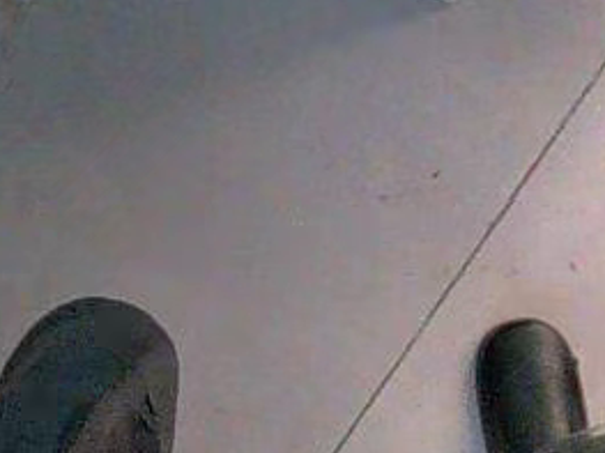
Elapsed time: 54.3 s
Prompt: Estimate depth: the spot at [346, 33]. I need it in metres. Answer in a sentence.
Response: Seen from the camera, the spot at [346, 33] lies at a depth of 0.624 m.

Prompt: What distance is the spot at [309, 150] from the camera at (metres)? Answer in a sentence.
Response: The distance from the camera to the spot at [309, 150] is 0.631 m.

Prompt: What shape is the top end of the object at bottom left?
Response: Its top end is rounded.

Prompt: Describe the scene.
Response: A plain, pale greyish surface fills most of the view, with a thin dark line running diagonally across the right side and a few small specks. Two dark, rounded objects, likely gripper fingers, stick up from the bottom corners. A darker, bluish-grey area covers the upper left.

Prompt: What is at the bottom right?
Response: A dark, rounded object, probably a gripper finger

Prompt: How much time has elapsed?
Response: 54.3 s

